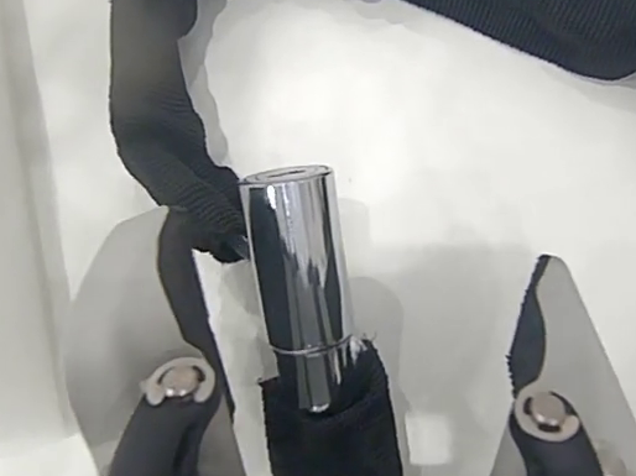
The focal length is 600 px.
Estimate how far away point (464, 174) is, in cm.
15.5
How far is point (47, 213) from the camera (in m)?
0.163
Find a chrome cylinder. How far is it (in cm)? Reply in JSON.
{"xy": [293, 221], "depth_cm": 11.6}
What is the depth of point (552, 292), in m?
0.113
